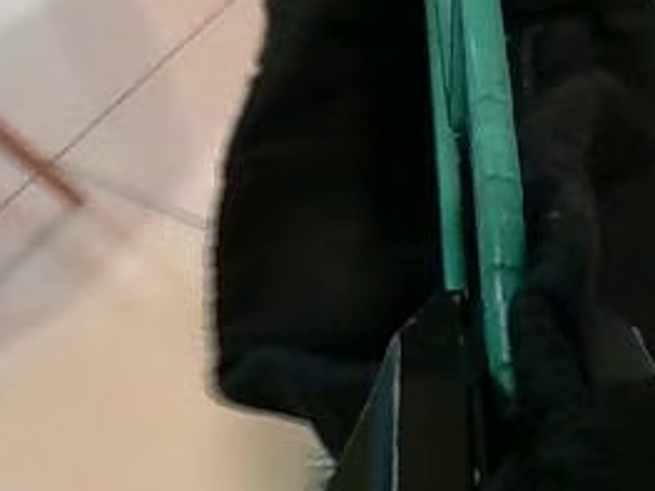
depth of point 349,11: 6 inches
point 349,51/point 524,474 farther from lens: point 349,51
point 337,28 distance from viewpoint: 6 inches
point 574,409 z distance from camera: 3 inches
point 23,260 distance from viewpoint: 46 inches
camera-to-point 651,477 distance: 3 inches
